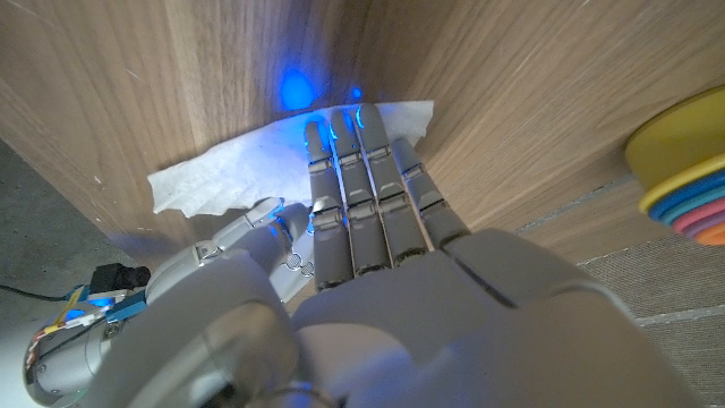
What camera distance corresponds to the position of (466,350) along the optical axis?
1.93 inches

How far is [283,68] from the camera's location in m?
0.109

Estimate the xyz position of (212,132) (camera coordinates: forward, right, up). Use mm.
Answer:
(135, -77, 38)

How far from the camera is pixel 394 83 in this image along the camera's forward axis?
4.61 inches

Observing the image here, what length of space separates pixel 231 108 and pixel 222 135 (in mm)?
20

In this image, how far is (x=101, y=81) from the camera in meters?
0.109

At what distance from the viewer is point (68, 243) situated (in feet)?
2.368

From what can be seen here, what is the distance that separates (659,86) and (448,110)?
0.343 ft

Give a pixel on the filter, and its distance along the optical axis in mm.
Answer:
[227, 170], 159 mm

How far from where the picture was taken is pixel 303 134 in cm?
13.8

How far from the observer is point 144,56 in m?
0.102

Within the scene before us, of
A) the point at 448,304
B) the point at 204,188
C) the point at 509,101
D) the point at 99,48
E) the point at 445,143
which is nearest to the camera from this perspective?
the point at 448,304

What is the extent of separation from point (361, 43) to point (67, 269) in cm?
112.4

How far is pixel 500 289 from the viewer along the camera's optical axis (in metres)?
0.056

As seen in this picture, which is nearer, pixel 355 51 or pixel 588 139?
pixel 355 51

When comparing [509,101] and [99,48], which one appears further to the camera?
[509,101]

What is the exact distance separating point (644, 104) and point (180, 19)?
22.2 cm

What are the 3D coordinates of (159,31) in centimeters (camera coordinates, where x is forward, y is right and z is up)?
(9.5, -7.4, 6.2)
